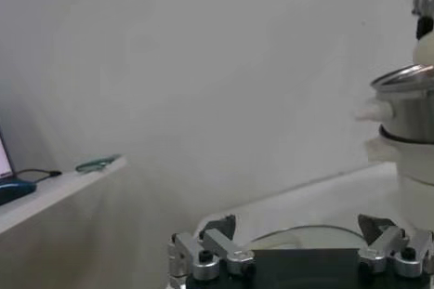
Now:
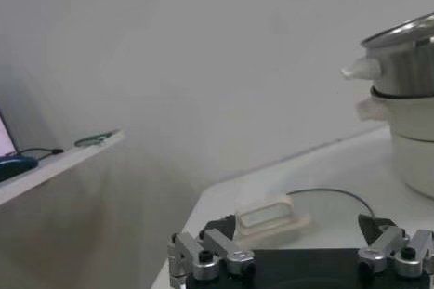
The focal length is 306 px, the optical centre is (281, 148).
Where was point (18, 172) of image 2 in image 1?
[15, 197]
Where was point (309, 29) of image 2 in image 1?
[315, 64]
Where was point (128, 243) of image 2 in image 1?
[120, 271]
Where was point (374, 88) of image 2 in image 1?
[382, 128]
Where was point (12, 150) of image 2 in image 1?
[8, 170]
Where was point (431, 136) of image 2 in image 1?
out of view
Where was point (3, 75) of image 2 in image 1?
[8, 95]
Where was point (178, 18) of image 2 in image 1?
[188, 48]
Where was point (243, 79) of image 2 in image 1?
[249, 110]
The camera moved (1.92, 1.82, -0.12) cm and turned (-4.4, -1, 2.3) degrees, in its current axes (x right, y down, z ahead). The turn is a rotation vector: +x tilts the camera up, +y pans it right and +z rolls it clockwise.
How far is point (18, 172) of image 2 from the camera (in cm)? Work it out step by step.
In image 1: (15, 197)
Lens distortion: too large to triangulate
Depth by eye ≈ 48.5 cm
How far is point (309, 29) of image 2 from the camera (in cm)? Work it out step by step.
In image 1: (315, 64)
Lens distortion: small
With the camera's turn undone = (315, 64) rotated by (4.4, 1, -2.3) degrees = (317, 36)
Parallax in x = 317 - 309 = 8 px, too small to triangulate
Depth by eye ≈ 68.0 cm
